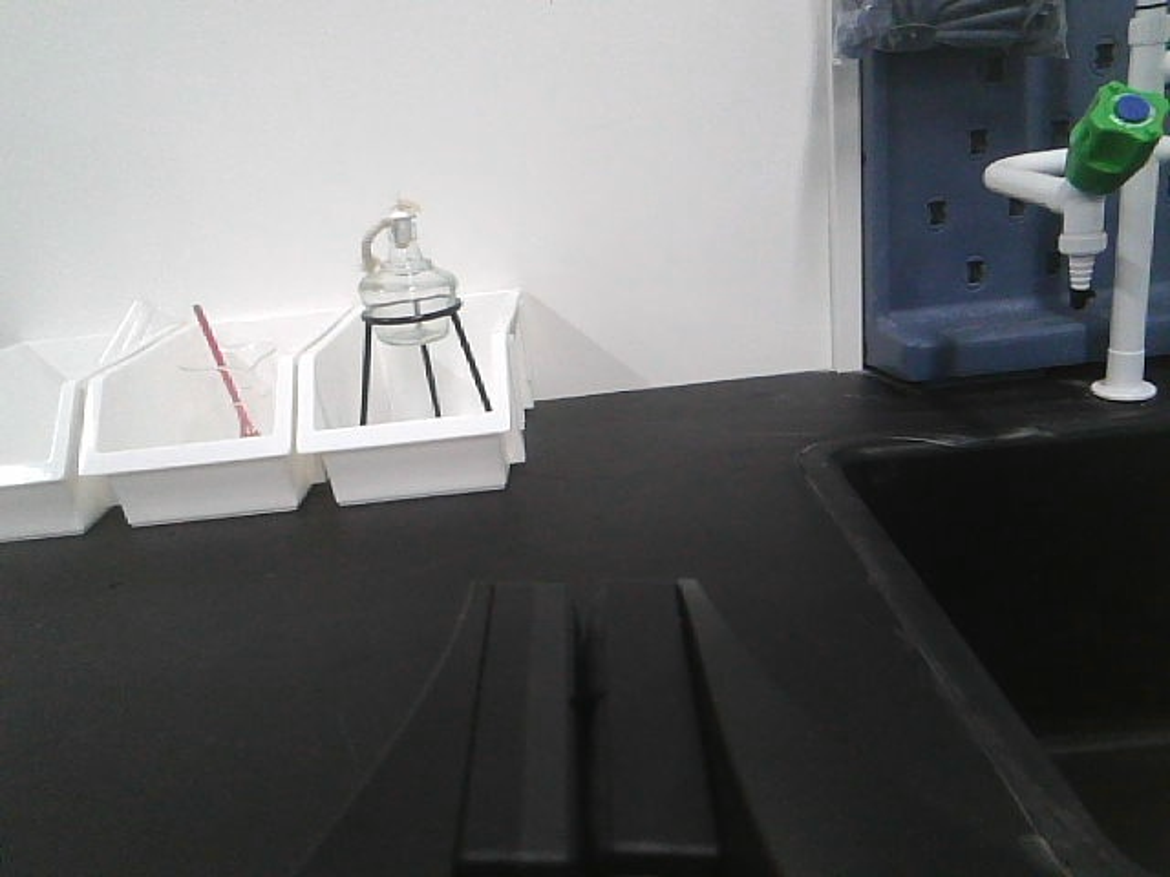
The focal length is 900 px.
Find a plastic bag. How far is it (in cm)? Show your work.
Location: (1037, 28)
Endpoints: (834, 29), (1064, 29)
Size in the image = 1064 - 834 = 230 px
Physical size: about 16.9 cm
Distance = focal length * physical size / size in the image = 900 * 16.9 / 230 = 66.1 cm
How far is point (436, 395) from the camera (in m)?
0.80
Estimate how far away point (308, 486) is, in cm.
69.4
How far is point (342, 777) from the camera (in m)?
0.39
